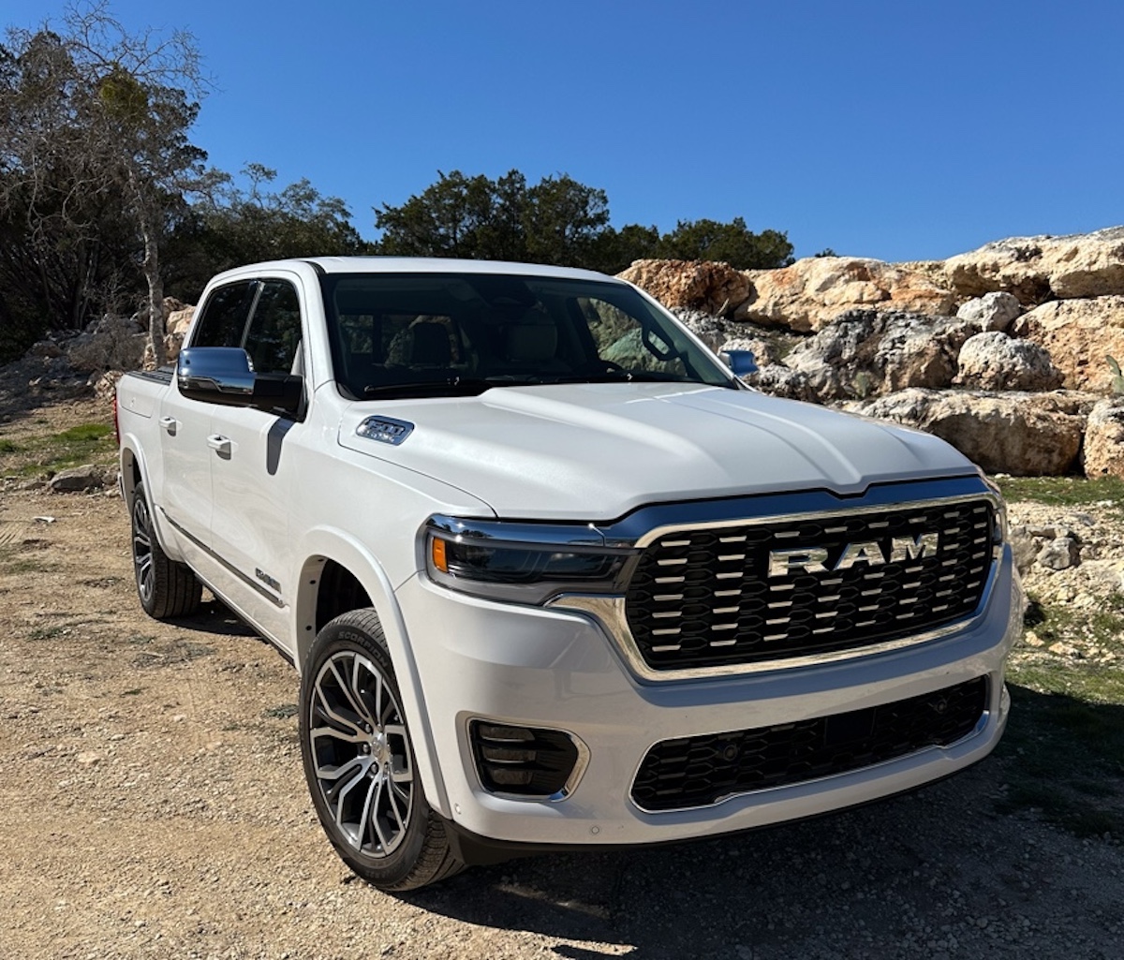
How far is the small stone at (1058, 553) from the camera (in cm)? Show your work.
Edge pixels: (1037, 556), (1079, 556)
Real size ≈ 24.5 cm
Size in pixels = 1079 - 1037 = 42 px
Focal length ≈ 1030 px
Depth = focal length × real size / size in pixels = 1030 × 24.5 / 42 = 600.8 cm
